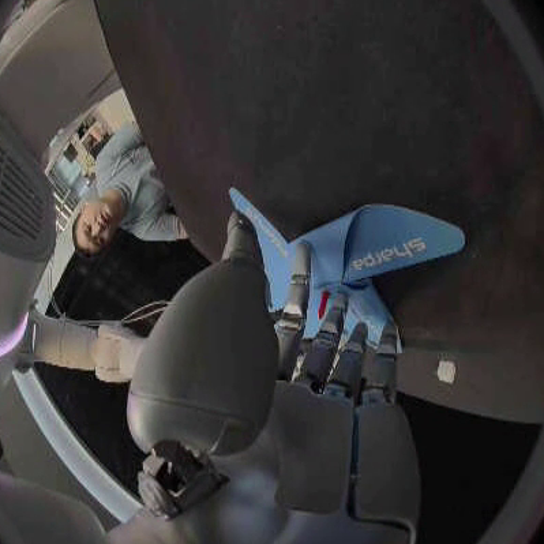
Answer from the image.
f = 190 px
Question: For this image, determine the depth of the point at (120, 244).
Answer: 41.2 in

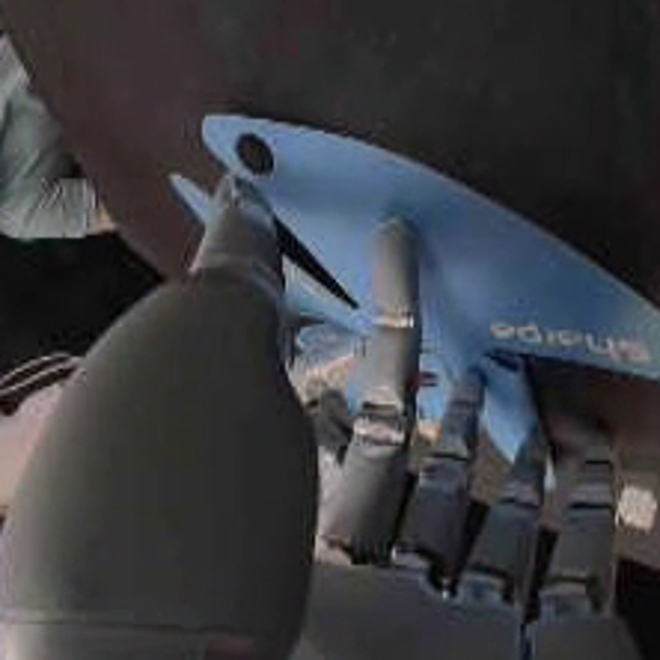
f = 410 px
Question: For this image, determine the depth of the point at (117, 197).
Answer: 13.9 in

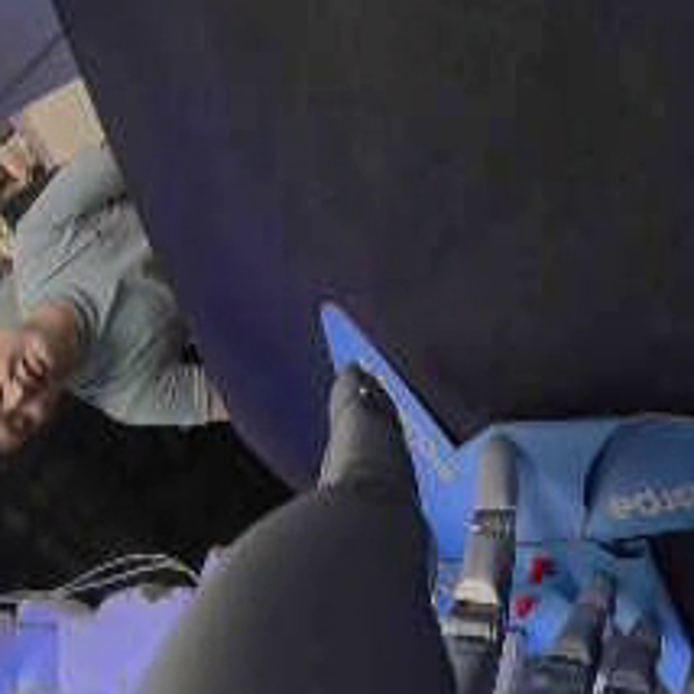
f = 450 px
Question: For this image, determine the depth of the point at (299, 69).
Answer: 5.0 in

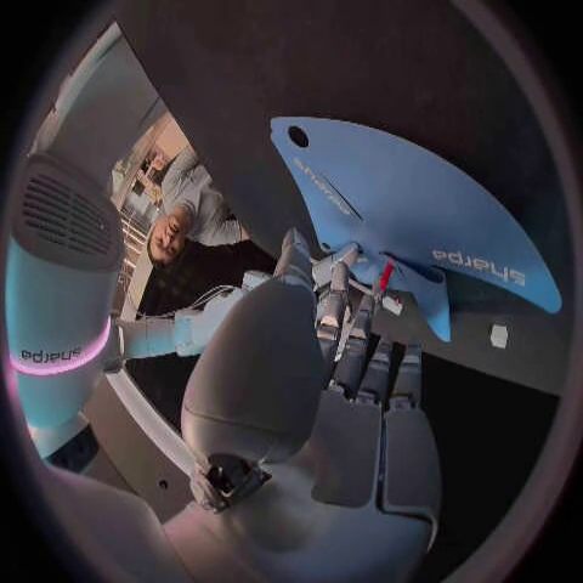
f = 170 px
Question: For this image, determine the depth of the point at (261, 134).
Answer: 4.9 in

